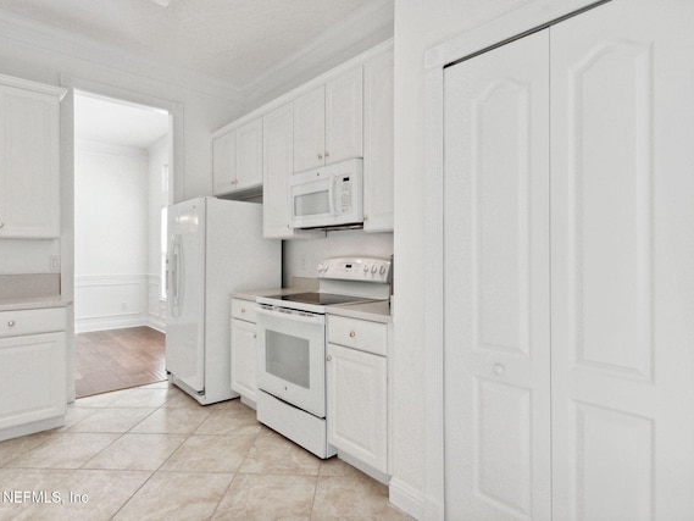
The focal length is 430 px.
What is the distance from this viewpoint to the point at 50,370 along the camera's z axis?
8.88 ft

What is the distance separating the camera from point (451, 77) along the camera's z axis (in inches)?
69.2

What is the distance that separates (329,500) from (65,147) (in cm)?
314

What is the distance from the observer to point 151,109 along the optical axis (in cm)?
377

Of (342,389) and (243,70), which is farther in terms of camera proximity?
(243,70)

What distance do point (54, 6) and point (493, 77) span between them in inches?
118

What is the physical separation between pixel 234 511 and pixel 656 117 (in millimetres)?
2209

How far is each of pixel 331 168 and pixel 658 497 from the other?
7.14ft

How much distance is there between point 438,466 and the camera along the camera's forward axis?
1795 mm

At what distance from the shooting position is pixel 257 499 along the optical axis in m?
2.04

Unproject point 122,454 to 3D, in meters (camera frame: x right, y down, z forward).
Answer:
(-1.30, 1.12, 2.46)

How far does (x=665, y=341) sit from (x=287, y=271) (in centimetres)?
294

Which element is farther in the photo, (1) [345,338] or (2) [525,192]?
(1) [345,338]

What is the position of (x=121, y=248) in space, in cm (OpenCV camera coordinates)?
(-342, -18, 643)

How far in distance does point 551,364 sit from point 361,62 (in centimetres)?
198

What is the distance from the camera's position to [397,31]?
199cm

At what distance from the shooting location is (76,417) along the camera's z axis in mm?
2992

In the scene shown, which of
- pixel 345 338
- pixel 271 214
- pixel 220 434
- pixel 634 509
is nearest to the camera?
pixel 634 509

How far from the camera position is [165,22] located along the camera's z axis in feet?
10.00

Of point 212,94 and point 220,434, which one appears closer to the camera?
point 220,434

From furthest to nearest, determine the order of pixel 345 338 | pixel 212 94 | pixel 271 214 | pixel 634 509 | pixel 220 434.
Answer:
pixel 212 94 > pixel 271 214 > pixel 220 434 > pixel 345 338 > pixel 634 509

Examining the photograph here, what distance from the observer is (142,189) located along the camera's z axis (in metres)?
6.60

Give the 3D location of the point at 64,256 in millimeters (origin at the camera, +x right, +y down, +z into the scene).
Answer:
(-2188, -28, 3281)
